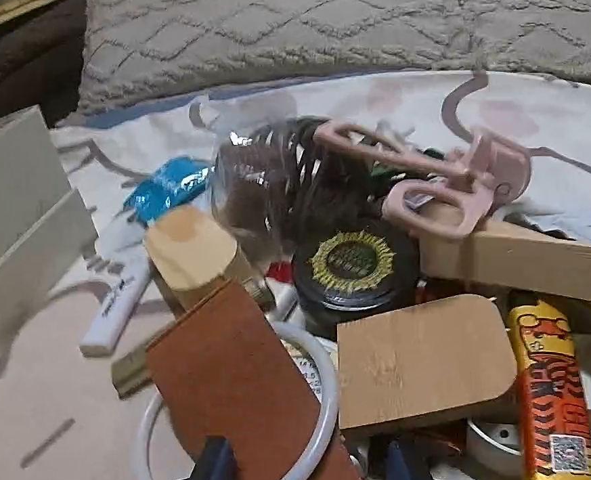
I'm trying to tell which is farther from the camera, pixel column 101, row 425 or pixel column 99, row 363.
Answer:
Pixel column 99, row 363.
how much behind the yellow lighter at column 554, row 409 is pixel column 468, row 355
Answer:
2.3 centimetres.
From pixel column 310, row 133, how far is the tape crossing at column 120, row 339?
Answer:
Not visible.
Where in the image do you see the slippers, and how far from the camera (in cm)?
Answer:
Slippers not visible.
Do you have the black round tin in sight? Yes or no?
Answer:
Yes.
